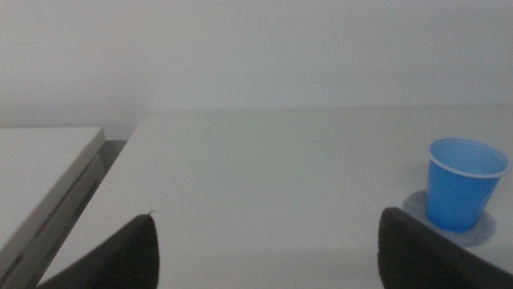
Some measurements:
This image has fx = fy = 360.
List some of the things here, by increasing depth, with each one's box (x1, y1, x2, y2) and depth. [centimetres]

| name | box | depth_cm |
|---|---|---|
| blue plastic cup | [426, 138, 511, 233] | 31.7 |
| gray round coaster | [402, 189, 495, 247] | 40.0 |

